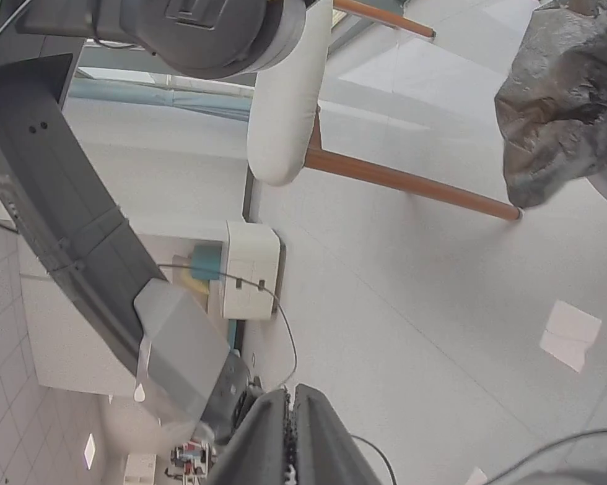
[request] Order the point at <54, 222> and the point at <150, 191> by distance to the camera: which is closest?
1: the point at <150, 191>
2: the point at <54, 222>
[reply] 2
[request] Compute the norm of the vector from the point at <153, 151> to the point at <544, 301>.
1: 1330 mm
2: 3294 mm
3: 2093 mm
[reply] 2
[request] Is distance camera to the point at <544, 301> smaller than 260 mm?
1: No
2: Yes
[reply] 1
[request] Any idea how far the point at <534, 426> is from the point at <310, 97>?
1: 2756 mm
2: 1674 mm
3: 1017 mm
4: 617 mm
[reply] 4
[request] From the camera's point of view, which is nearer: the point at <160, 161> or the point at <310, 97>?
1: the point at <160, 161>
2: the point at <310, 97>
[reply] 2
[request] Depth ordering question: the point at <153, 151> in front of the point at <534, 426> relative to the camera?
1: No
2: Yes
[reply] 1
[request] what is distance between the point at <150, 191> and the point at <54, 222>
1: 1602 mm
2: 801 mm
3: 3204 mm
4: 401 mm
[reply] 3
